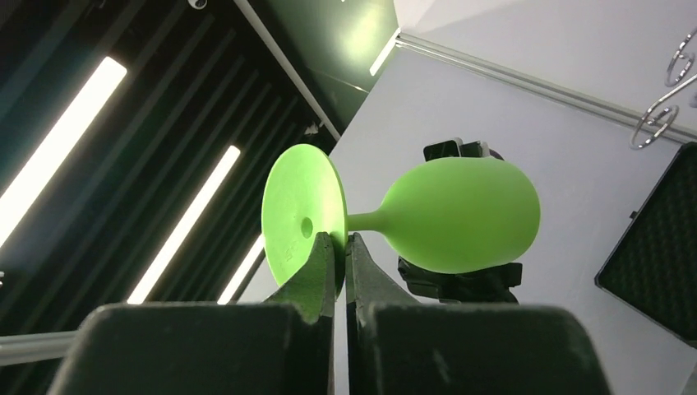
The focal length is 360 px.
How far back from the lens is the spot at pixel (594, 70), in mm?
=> Along the camera's viewing axis, the spot at pixel (594, 70) is 794 mm out.
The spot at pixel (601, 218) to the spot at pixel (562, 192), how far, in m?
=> As the crow flies, the spot at pixel (601, 218) to the spot at pixel (562, 192) is 0.098 m.
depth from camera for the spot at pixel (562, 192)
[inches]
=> The spot at pixel (562, 192) is at a depth of 33.8 in.
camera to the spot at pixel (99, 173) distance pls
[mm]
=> The distance from the camera to the spot at pixel (99, 173) is 1628 mm.
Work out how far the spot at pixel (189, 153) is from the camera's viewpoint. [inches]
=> In camera coordinates, the spot at pixel (189, 153) has a depth of 78.6 in.
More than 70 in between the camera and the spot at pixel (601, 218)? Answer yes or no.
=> No
